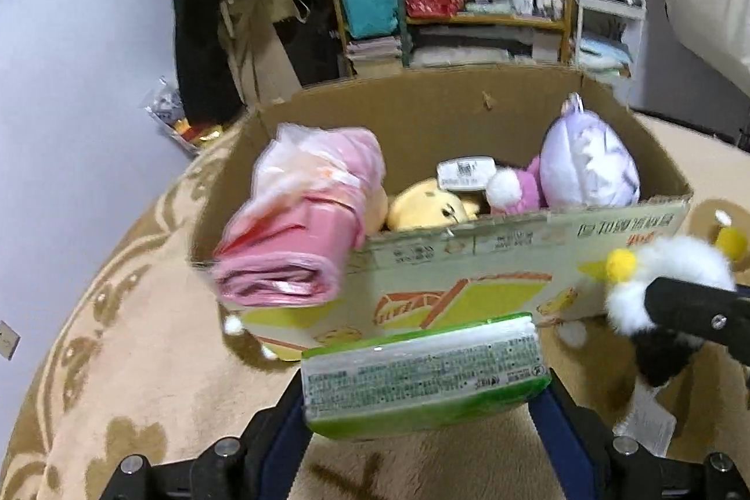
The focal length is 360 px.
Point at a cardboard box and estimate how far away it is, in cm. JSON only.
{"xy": [541, 262], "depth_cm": 15.9}
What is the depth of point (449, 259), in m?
0.15
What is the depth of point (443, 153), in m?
0.27
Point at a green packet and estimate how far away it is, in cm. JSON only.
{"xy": [442, 377], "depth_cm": 10.0}
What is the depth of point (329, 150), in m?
0.14
